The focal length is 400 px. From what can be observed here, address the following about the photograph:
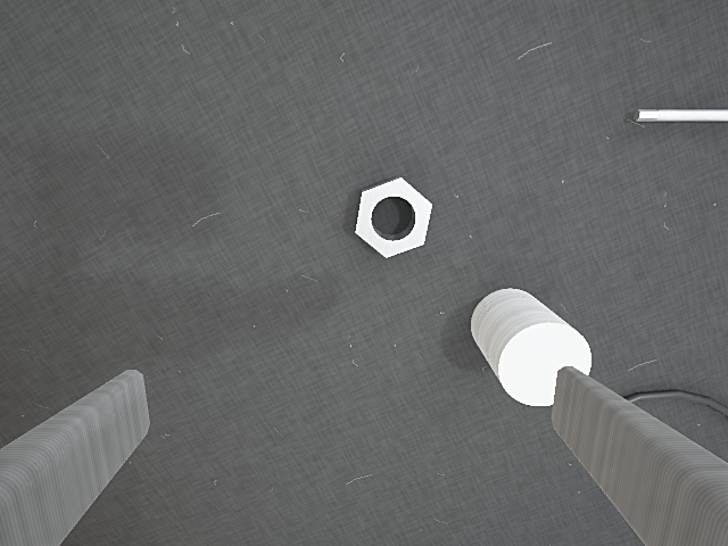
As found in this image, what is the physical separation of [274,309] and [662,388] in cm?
26.1

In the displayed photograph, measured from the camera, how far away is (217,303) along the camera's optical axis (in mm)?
256

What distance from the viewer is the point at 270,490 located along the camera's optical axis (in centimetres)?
29.3

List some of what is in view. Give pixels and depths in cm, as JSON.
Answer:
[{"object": "nut", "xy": [402, 238], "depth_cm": 22.6}, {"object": "cylinder", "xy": [527, 345], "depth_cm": 20.1}]

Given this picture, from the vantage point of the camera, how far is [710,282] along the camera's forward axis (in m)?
0.250

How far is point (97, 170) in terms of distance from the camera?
0.772ft

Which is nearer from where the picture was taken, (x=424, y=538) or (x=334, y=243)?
(x=334, y=243)

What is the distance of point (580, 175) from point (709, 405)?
17.9cm

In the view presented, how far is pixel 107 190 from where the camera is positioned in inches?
9.39

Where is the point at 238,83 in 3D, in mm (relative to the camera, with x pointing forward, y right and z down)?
(223, -69, -104)

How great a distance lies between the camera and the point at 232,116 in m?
0.227

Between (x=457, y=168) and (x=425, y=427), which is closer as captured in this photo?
(x=457, y=168)

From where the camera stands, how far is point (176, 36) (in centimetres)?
21.7

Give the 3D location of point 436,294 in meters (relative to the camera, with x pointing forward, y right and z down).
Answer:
(0.253, 0.045, 0.013)

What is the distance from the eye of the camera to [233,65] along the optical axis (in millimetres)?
221

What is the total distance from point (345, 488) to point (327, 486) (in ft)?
0.043

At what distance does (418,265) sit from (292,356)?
101 millimetres

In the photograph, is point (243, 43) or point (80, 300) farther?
point (80, 300)
